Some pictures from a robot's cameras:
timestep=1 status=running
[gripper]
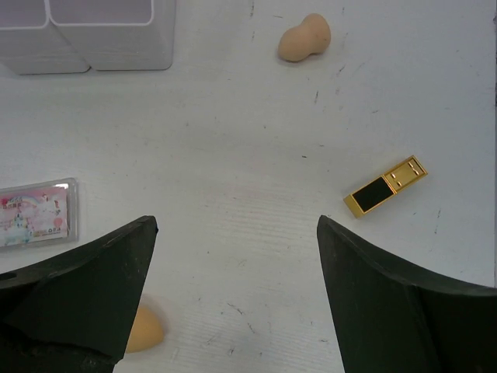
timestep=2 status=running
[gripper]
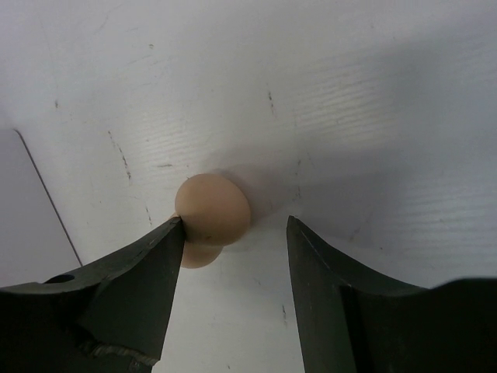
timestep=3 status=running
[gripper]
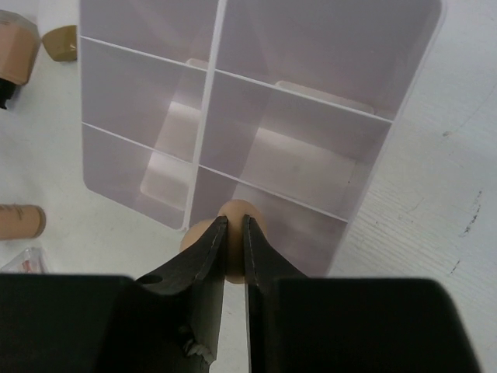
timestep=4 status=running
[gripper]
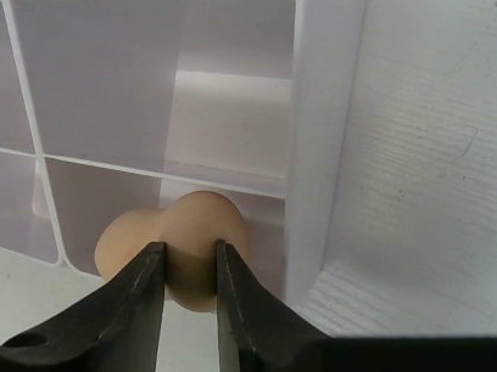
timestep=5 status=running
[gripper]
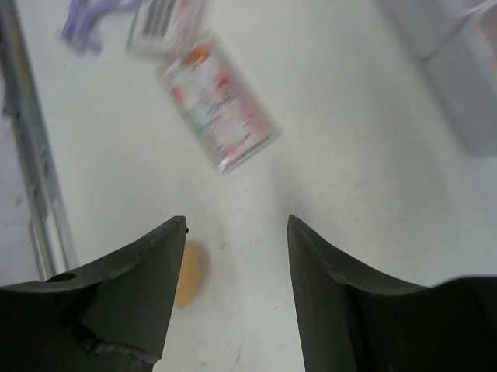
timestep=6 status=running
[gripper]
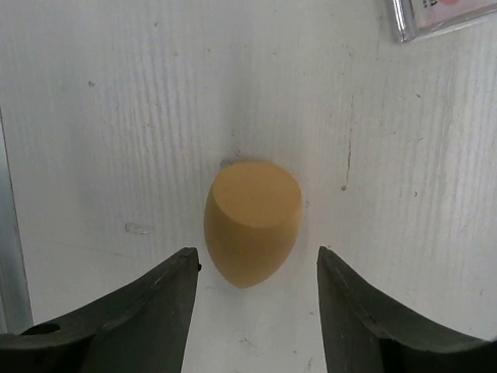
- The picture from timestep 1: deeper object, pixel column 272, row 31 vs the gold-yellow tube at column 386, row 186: pixel column 272, row 31
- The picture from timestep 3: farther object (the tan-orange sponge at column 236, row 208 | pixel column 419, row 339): tan-orange sponge at column 236, row 208
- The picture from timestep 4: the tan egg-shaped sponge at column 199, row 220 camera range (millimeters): 150
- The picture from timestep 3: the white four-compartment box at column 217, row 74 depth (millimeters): 160
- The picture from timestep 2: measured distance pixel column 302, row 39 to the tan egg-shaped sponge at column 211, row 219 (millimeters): 90
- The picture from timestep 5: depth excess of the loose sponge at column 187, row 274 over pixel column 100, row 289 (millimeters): 188
